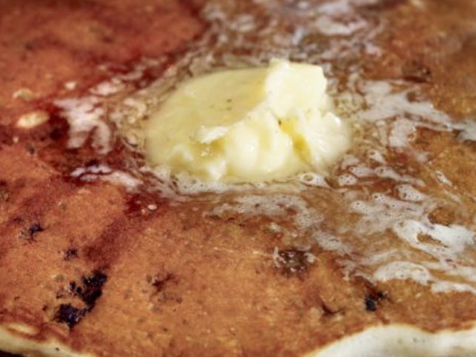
From the lens, the pat of butter at (x=249, y=126) is about 43.6 centimeters away.
The object referred to as the pat of butter at (x=249, y=126) is roughly 4.6 centimeters long.
